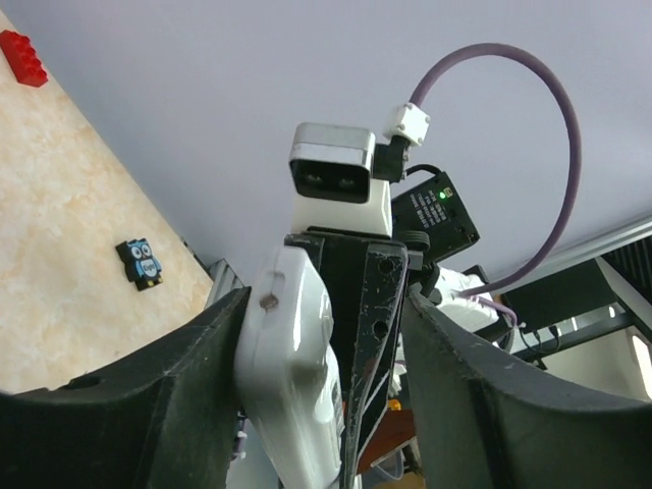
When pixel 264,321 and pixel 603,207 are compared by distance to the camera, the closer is pixel 264,321.
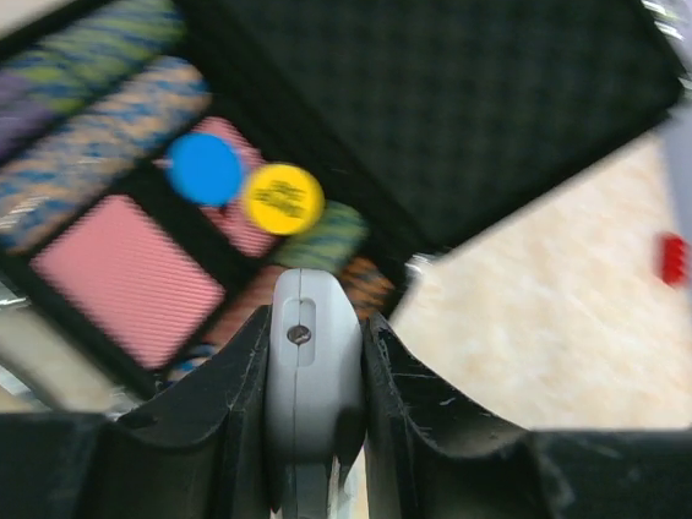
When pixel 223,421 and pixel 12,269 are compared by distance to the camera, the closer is pixel 223,421.
